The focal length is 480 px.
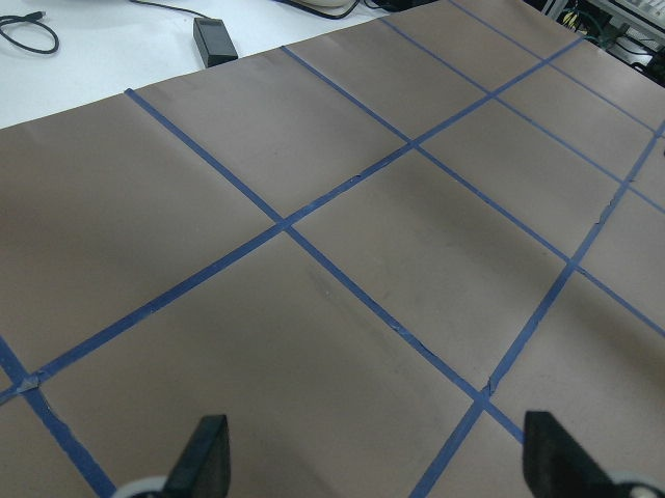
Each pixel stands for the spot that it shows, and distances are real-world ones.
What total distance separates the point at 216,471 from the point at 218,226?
1.094 ft

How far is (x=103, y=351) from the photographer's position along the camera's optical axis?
1.130ft

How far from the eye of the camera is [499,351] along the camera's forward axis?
0.45 metres

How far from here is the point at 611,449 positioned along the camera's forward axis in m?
0.41

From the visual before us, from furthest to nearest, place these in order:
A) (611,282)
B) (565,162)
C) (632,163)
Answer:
1. (632,163)
2. (565,162)
3. (611,282)

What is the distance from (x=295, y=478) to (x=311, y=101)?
44.9 centimetres

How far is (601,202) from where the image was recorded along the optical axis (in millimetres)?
657

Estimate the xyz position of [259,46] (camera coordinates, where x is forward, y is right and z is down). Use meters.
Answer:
(0.797, -0.126, -0.340)

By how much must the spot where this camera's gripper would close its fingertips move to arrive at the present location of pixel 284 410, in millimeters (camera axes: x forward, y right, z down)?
(194, -50, 60)

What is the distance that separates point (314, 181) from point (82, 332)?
271 mm

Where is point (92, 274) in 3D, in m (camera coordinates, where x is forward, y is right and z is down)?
(0.380, -0.191, 0.019)

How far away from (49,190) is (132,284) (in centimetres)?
12.3

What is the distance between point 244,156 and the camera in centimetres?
51.5

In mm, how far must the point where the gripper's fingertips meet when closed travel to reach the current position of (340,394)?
221

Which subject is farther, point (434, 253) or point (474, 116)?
point (474, 116)

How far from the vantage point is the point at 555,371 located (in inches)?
17.68

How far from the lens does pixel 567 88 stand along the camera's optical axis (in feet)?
2.84

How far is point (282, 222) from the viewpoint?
470mm

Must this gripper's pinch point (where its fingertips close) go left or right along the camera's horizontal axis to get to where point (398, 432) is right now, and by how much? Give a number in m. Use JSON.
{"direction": "right", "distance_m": 0.036}

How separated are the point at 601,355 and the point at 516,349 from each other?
9.8 cm

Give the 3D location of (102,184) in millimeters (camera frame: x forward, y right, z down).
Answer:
(437, -212, -61)

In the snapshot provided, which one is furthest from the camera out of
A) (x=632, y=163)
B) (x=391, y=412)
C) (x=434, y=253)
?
(x=632, y=163)

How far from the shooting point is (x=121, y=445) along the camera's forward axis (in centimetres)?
31.0

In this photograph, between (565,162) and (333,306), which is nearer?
(333,306)

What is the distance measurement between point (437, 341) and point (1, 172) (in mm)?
409

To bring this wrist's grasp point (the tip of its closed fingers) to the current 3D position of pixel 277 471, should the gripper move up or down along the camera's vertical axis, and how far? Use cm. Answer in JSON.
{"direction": "down", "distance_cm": 9.3}

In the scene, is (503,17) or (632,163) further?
(503,17)
